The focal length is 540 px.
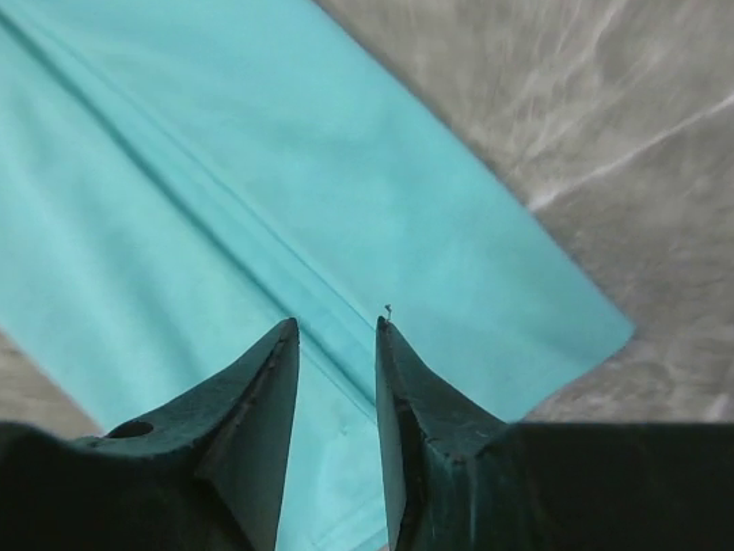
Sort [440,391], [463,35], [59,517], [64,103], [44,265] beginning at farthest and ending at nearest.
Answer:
[44,265]
[64,103]
[463,35]
[440,391]
[59,517]

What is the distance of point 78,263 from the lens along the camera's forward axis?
264 mm

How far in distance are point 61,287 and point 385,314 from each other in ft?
0.546

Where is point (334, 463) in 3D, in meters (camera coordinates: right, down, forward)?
(-0.017, 0.097, 0.277)

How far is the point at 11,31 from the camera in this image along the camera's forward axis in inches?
9.35

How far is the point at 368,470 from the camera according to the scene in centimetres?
27.7

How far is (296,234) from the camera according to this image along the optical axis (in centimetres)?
24.9

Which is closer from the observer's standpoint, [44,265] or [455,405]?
[455,405]

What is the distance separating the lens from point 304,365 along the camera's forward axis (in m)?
0.266

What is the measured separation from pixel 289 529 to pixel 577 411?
0.163 metres

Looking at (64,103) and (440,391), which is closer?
(440,391)

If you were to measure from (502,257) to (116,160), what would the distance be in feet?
0.613

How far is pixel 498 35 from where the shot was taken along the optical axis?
8.73 inches

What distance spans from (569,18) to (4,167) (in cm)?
27.0

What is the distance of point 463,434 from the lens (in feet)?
0.240

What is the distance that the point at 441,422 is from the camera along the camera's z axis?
0.080 meters

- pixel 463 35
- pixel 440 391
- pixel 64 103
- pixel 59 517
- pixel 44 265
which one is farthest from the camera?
pixel 44 265

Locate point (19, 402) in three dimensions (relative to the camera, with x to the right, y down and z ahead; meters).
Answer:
(-0.192, 0.070, 0.288)

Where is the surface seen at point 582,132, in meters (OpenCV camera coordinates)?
(0.092, -0.061, 0.228)

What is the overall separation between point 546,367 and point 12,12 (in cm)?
29.7

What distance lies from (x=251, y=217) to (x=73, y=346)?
122mm

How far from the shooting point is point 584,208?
23.6cm

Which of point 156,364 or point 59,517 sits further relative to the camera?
point 156,364
